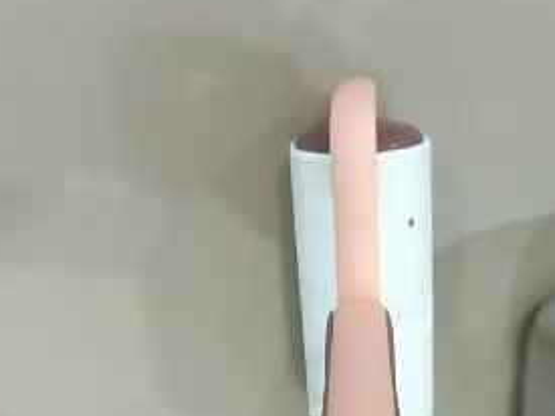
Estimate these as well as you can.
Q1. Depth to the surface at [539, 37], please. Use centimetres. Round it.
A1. Maybe 28 centimetres.

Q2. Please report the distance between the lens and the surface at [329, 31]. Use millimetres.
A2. I'd say 245 millimetres.

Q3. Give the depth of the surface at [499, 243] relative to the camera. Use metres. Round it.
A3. 0.29 metres from the camera.

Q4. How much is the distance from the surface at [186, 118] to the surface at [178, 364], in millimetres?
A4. Approximately 84 millimetres.

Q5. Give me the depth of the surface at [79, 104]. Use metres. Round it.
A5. Roughly 0.22 metres.

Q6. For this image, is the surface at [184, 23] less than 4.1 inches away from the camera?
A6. Nope.

